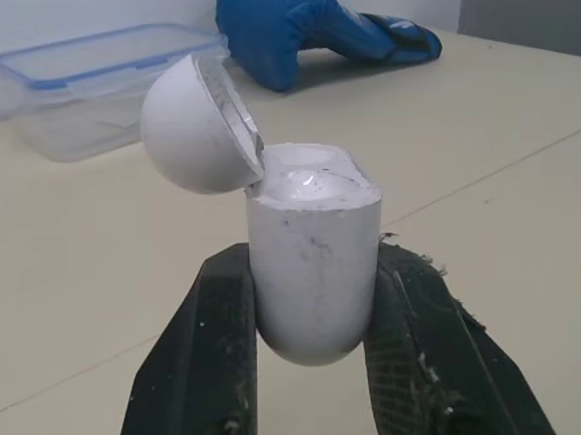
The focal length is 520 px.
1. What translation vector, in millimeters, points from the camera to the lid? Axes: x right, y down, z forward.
[-9, -11, 74]
